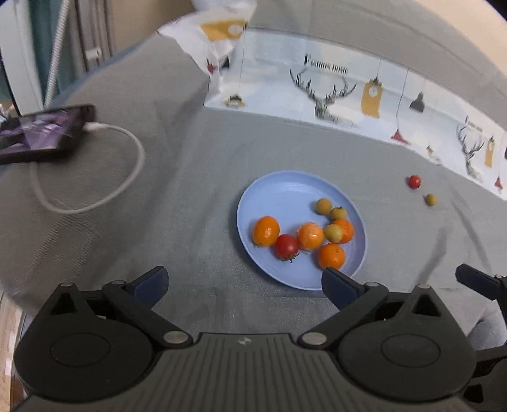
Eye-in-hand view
If a grayscale depth render shows close things white and distant things black, which would be whiter, the small yellow-green fruit at (333,232) or the phone? -> The phone
Which of the phone or the red fruit at (285,246) could a straight wire from the camera reach only using the longer length? -> The red fruit
Which direction should a lid resting on the phone be shifted in the image to cover the red fruit at (285,246) instead, right or left? -> Right
If the phone were knocked straight sideways toward the closer of the photo's left and right edges, which edge would it head for, left or right? -> Left
Ranking the objects by how close they appear to the image's bottom edge, closest first, does the phone rank above the small yellow-green fruit at (333,232)? -> No
